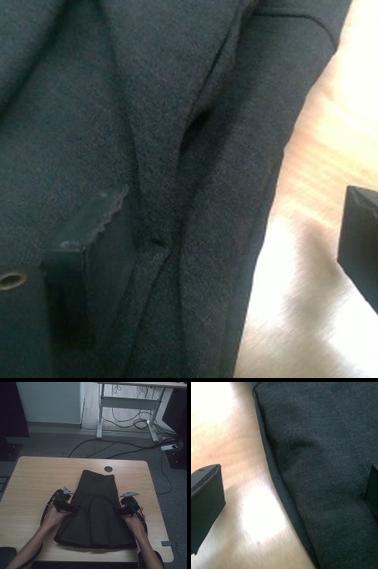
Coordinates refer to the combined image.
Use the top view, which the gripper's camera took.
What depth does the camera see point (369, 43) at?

15.3 cm

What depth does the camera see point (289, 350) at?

12.1 cm

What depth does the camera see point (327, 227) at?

13.0 cm

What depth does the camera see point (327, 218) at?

13.2 cm

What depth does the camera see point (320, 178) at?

13.5 cm

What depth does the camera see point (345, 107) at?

14.4 cm

